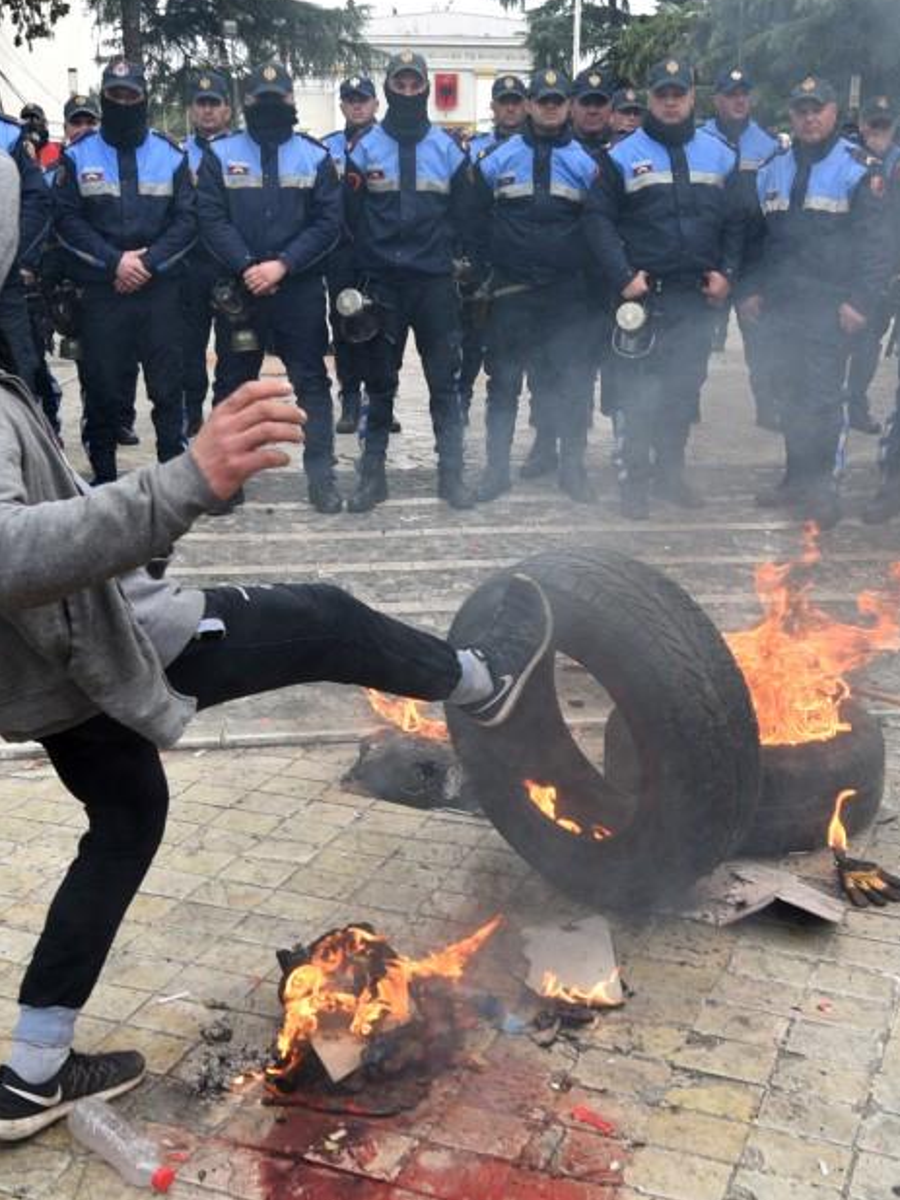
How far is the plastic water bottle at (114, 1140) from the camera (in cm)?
307.8
